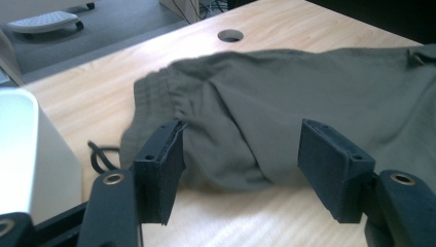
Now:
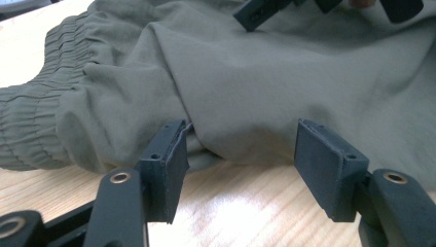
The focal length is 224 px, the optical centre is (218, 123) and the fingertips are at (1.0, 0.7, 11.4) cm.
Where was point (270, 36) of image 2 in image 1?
[299, 93]
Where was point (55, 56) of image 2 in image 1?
[144, 102]
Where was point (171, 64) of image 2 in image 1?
[232, 112]
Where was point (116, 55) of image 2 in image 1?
[191, 104]
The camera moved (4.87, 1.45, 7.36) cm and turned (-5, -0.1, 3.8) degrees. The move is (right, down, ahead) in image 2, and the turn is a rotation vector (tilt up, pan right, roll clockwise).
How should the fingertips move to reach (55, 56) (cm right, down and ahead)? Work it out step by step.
Same point in image 1: (144, 102)
Lens distortion: small
Without the rotation = (144, 102) rotated by (5, 0.1, -3.8) degrees = (142, 87)
Parallax in x = 142 - 55 = 87 px
Pixels from centre = 142 - 218 = -76 px
Depth = (focal length · move right - pixels from centre · move ahead) / parallax = (224 · 4.87 - (-76) · 7.36) / 87 = (1090.88 - (-559.36)) / 87 = 1650.24 / 87 = 19.0 cm
Right of the camera ≈ -14.0 cm
Down from the camera ≈ -5.8 cm
Offset = (right, down, depth) - fingertips = (-14.0, -5.8, 19.0) - (1.0, 0.7, 11.4) = (-15.0, -6.5, 7.6) cm
If I closed now, would that point be between the fingertips? no
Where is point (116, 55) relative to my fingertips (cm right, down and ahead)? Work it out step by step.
Same point in image 1: (191, 104)
Lens distortion: small
Without the rotation = (191, 104) rotated by (5, 0.1, -3.8) degrees = (189, 86)
Parallax in x = 189 - 116 = 73 px
Pixels from centre = 189 - 218 = -29 px
Depth = (focal length · move right - pixels from centre · move ahead) / parallax = (224 · 4.87 - (-29) · 7.36) / 73 = (1090.88 - (-213.44)) / 73 = 1304.32 / 73 = 17.9 cm
Right of the camera = (x - centre x) · depth / focal length = (116 - 218) · 17.9 / 224 = -8.2 cm
Down from the camera = (y - centre y) · depth / focal length = (55 - 123) · 17.9 / 224 = -5.4 cm
Offset = (right, down, depth) - fingertips = (-8.2, -5.4, 17.9) - (1.0, 0.7, 11.4) = (-9.2, -6.1, 6.5) cm
If I closed now, would that point be between the fingertips? no
